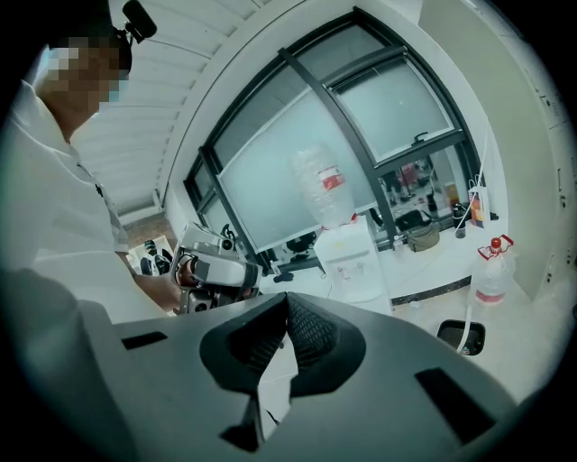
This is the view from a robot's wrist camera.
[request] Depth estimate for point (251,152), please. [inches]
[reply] Somewhere near 56.7 in.
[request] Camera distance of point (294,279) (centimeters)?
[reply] Maybe 153.4 cm.
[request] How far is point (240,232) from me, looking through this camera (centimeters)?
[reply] The camera is 190.0 cm from point (240,232).
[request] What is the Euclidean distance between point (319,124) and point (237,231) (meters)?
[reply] approx 1.647 m
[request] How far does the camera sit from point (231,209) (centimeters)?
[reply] Looks like 187.0 cm.
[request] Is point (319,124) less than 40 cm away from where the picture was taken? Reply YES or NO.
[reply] NO
